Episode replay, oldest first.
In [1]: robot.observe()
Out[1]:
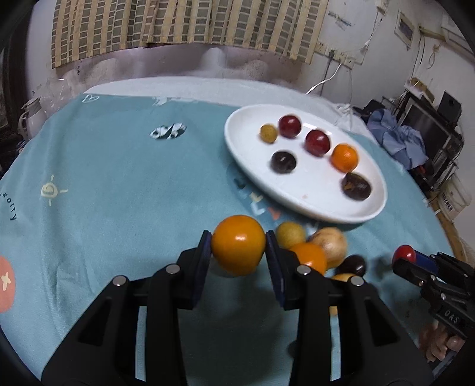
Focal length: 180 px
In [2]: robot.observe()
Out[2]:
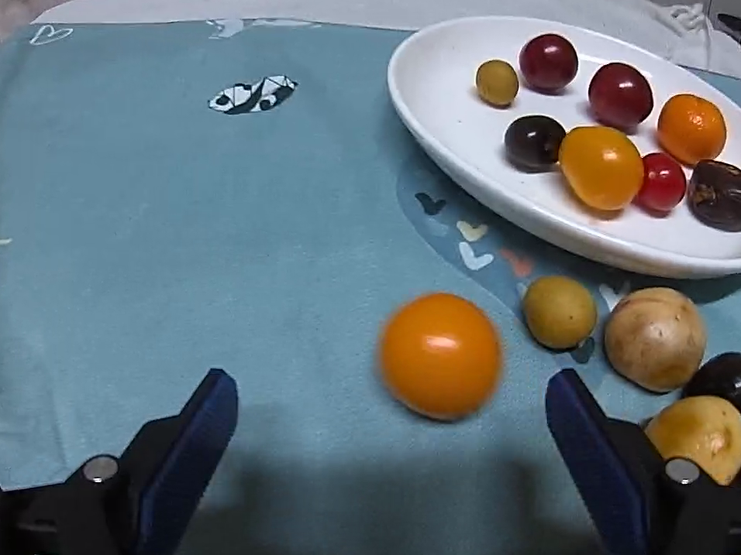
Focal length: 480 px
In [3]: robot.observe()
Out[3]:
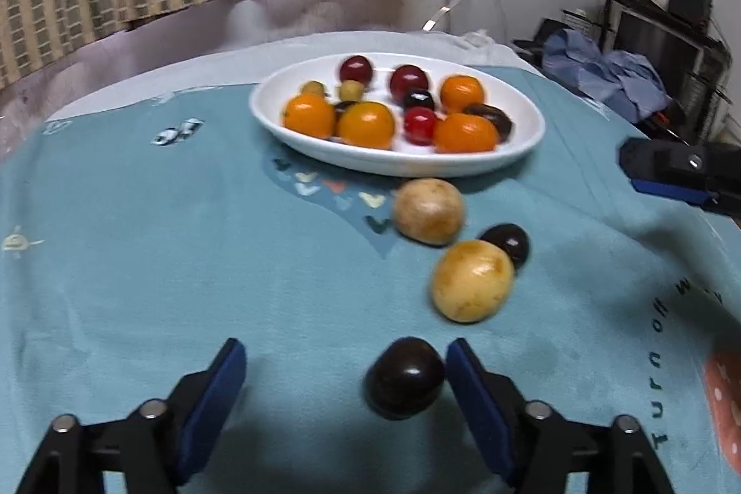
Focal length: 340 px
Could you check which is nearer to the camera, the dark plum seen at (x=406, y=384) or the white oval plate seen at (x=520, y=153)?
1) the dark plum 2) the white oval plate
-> 1
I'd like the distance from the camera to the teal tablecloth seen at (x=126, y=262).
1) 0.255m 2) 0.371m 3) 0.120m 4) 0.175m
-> 4
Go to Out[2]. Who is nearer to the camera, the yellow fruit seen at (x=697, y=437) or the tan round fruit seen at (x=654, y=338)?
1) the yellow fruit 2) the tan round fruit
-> 1
